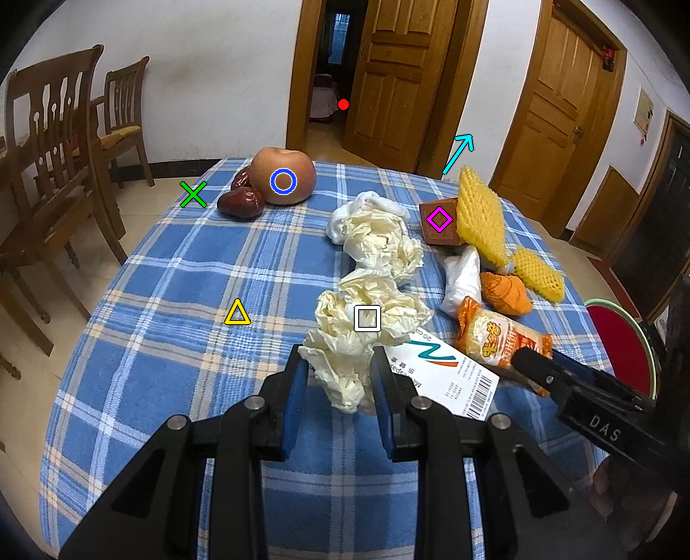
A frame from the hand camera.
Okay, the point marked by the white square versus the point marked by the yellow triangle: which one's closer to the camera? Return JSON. {"answer": "point marked by the white square"}
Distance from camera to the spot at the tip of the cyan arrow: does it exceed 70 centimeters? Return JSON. {"answer": true}
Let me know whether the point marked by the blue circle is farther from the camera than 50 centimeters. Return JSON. {"answer": false}
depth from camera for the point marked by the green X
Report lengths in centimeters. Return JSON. {"answer_cm": 29.1}
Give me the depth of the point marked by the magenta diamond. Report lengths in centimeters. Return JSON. {"answer_cm": 24.9}
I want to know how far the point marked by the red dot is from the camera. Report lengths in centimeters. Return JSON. {"answer_cm": 294.8}
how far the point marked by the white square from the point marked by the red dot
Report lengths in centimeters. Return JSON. {"answer_cm": 374.3}
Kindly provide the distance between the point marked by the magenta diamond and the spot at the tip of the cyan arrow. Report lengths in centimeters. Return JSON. {"answer_cm": 149.0}
